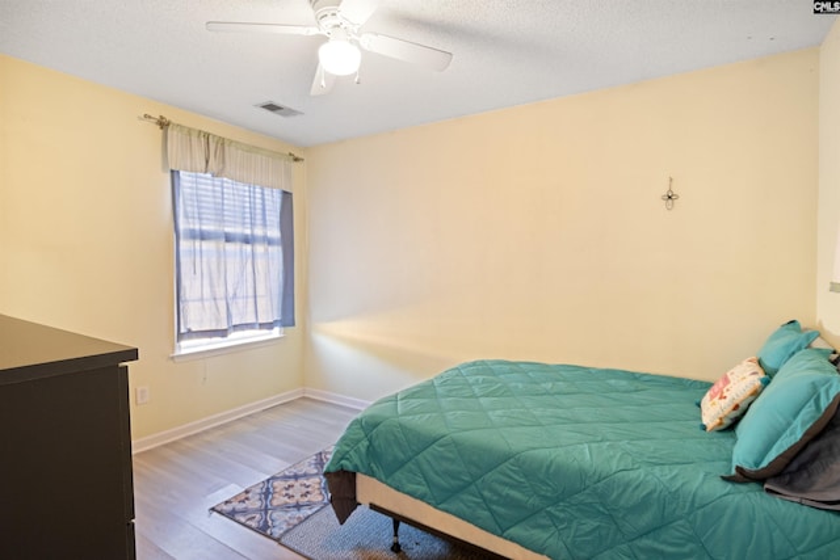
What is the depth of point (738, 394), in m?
1.763
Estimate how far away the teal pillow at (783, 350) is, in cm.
193.7
